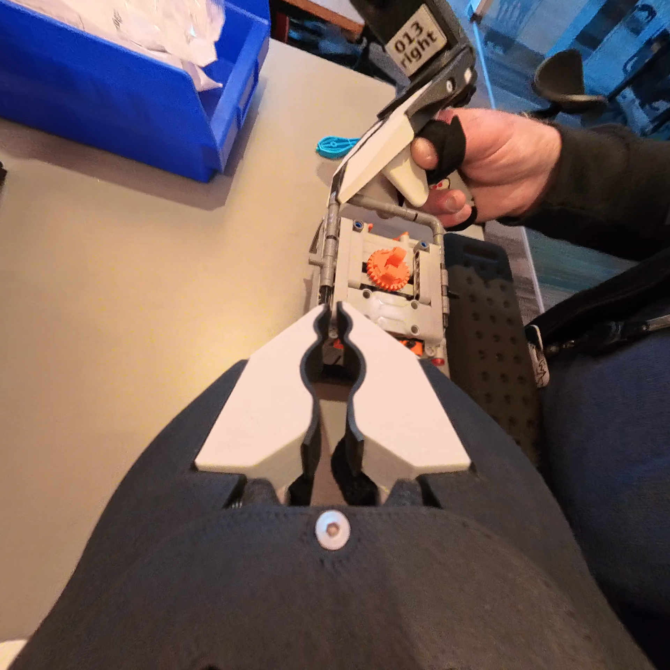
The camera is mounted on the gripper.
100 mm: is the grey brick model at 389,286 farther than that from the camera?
yes
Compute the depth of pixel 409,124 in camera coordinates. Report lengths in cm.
17.7
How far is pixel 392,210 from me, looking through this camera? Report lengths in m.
0.195
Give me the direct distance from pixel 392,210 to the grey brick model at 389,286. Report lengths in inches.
2.4
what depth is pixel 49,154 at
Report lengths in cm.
24.2
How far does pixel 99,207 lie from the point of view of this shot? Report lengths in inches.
9.5
